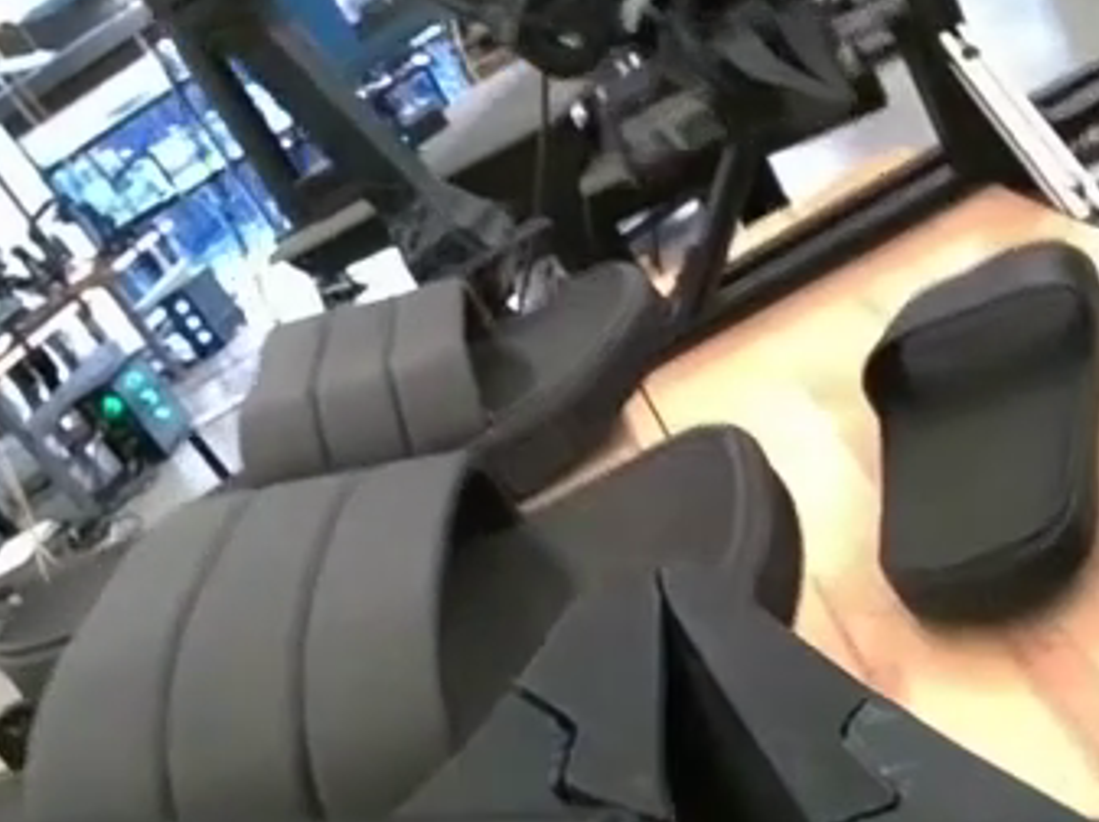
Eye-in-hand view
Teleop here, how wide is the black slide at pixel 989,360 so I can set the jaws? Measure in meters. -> 0.092 meters
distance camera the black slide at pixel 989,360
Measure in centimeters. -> 47.0 centimeters
